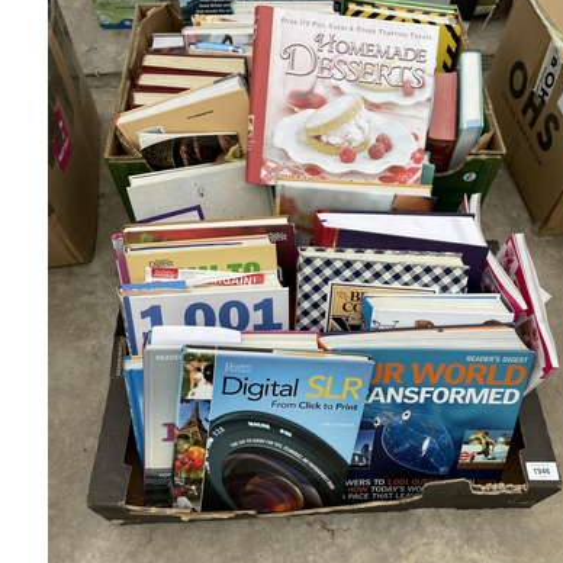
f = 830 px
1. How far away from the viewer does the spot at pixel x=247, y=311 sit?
Seen from the camera, the spot at pixel x=247, y=311 lies at a depth of 40.0 inches.
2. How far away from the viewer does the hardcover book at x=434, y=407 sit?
Seen from the camera, the hardcover book at x=434, y=407 lies at a depth of 39.7 inches.
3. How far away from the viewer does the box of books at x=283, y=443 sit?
Seen from the camera, the box of books at x=283, y=443 lies at a depth of 38.9 inches.
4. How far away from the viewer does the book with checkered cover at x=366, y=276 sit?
Seen from the camera, the book with checkered cover at x=366, y=276 lies at a depth of 40.3 inches.
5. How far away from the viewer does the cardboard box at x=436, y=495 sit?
Seen from the camera, the cardboard box at x=436, y=495 lies at a depth of 40.4 inches.
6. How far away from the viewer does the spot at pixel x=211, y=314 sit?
Seen from the camera, the spot at pixel x=211, y=314 lies at a depth of 39.7 inches.
